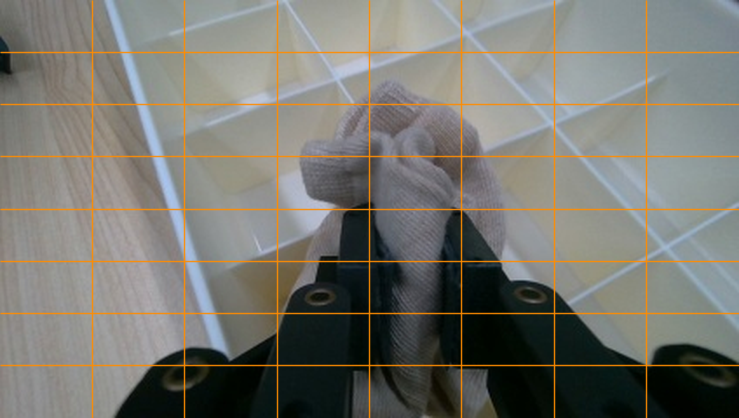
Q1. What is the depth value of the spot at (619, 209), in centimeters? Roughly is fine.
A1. 13 cm

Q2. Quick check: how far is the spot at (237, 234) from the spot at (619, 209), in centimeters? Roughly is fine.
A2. 15 cm

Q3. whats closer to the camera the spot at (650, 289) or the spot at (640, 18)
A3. The spot at (650, 289)

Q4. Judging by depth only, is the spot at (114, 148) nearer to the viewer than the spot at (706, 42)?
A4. No

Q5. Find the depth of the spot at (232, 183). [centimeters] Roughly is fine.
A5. 17 cm

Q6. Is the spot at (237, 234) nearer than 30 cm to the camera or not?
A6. Yes

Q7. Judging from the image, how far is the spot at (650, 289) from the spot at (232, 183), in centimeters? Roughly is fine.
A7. 17 cm

